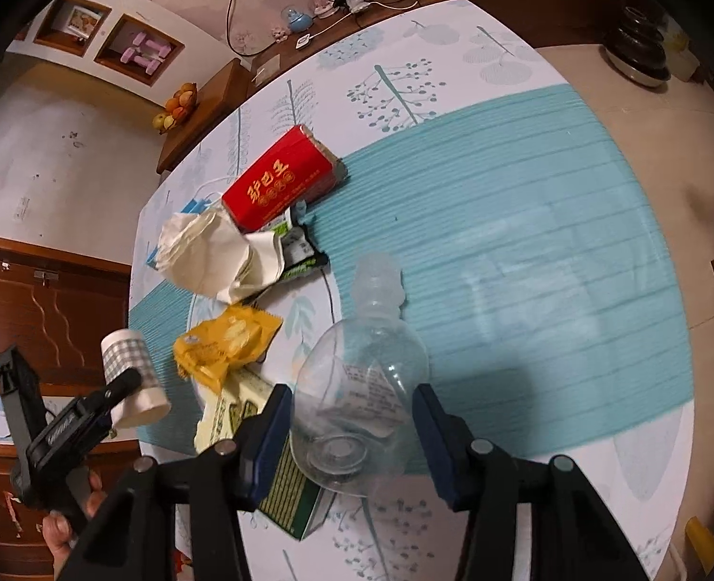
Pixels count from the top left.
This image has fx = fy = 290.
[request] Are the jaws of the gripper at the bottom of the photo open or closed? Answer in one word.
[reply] Open
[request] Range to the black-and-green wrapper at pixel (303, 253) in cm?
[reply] 20.8 cm
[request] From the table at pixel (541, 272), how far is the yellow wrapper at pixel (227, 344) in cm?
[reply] 21.3 cm
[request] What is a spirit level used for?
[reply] It is used to check whether a surface is perfectly horizontal or vertical.
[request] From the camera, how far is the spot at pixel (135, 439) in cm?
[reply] 130.9 cm
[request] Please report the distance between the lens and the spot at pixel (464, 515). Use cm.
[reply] 12.7 cm
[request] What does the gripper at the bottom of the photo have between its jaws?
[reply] A clear, rounded plastic bottle
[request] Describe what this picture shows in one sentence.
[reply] A table with a white and teal plant-patterned cover has a red box, crumpled paper, wrappers and other packaging on it, with black gripper parts in the foreground.
